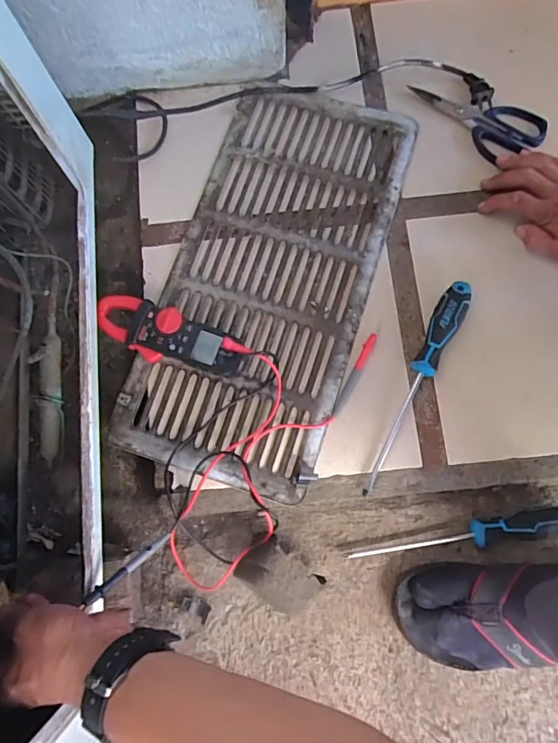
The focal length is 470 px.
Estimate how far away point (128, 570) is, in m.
0.458
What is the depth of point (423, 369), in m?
0.499
